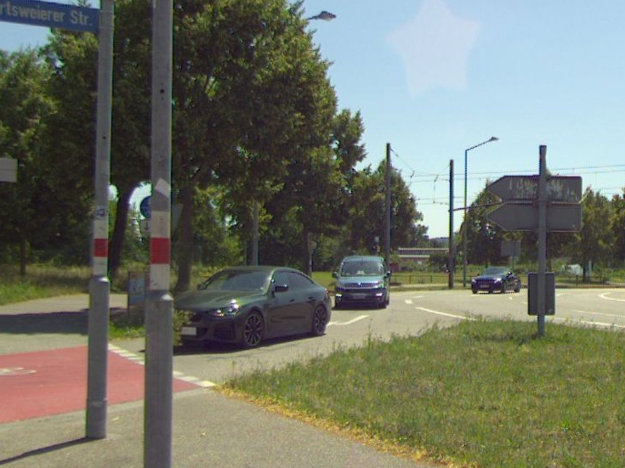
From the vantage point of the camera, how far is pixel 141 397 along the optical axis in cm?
913

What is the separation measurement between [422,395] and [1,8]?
15.7 ft

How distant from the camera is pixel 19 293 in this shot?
95.3 feet

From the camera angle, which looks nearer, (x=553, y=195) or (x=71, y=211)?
(x=553, y=195)

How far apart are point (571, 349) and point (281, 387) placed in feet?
15.4

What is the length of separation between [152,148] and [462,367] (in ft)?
44.4

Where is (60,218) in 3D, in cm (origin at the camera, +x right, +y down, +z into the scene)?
(-987, -55, 3526)

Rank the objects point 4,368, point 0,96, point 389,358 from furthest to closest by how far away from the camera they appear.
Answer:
point 0,96, point 4,368, point 389,358

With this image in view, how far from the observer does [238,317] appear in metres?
15.6

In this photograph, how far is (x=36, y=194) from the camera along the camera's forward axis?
36.3 meters

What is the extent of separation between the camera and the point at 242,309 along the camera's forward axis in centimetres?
1552

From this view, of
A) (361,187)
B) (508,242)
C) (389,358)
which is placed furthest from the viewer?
(508,242)

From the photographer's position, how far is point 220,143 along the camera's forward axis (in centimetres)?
2435

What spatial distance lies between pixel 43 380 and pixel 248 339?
5326 mm

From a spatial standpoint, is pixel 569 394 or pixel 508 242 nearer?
pixel 569 394

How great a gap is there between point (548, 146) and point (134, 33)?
31.5 ft

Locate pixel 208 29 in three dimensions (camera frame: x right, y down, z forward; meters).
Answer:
(-0.60, -1.18, 5.19)

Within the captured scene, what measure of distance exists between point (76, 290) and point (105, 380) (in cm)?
2192

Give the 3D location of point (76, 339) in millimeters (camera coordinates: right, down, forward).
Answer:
(-4170, 1837, 15770)

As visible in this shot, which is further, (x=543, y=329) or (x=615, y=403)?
(x=543, y=329)

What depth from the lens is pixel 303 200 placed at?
1862 inches

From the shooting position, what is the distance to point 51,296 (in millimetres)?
28259

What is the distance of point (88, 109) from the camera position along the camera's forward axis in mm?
22789
